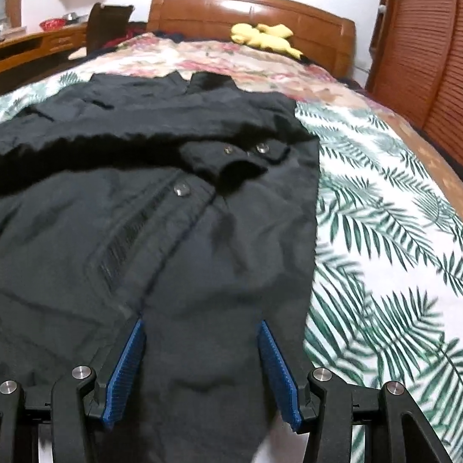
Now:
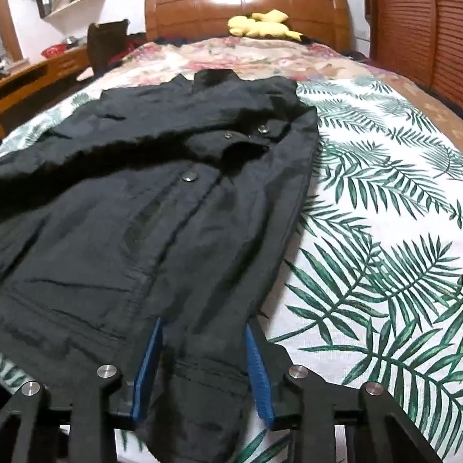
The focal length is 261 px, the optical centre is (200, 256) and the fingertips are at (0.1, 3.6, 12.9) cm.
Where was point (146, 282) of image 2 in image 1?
[129, 319]
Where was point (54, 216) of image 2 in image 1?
[23, 211]
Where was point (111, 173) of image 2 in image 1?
[92, 170]
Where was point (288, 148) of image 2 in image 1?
[287, 174]
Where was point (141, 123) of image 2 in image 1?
[132, 118]
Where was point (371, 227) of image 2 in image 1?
[364, 275]
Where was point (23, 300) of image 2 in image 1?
out of view
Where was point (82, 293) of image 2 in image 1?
[50, 317]
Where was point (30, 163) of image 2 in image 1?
[4, 142]
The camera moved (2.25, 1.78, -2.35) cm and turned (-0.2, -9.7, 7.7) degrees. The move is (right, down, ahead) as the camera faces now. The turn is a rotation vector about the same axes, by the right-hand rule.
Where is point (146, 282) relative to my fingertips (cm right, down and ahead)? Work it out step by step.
Same point in image 1: (129, 319)
Lens distortion: small
Without the rotation = (129, 319) rotated by (0.2, 9.7, -7.7) degrees = (183, 322)
Parallax in y = 322 − 282 = 40 px
Pixels from centre = 322 − 256 = 66 px
Depth = (focal length × move down − pixels from centre × move ahead) / parallax = (261 × 1.78 − 66 × (-2.35)) / 40 = (464.58 − (-155.1)) / 40 = 619.68 / 40 = 15.5 cm
Right of the camera = (x − centre x) × depth / focal length = (146 − 200) × 15.5 / 261 = -3.2 cm
Down from the camera = (y − centre y) × depth / focal length = (282 − 256) × 15.5 / 261 = 1.5 cm
From the fingertips = (right, down, depth) − fingertips = (-3.2, 1.5, 15.5) − (0.1, 3.6, 12.9) = (-3.3, -2.1, 2.6) cm
Would the fingertips close on that exact spot? no
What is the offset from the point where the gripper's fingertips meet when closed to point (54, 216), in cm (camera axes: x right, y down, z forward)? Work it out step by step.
Same point in image 1: (23, 211)
Lens distortion: too large to triangulate
Depth ≈ 20.5 cm
Right of the camera ≈ -13.0 cm
Down from the camera ≈ -3.6 cm
From the fingertips = (right, down, depth) − fingertips = (-13.0, -3.6, 20.5) − (0.1, 3.6, 12.9) = (-13.1, -7.2, 7.6) cm
Would the fingertips close on that exact spot? no
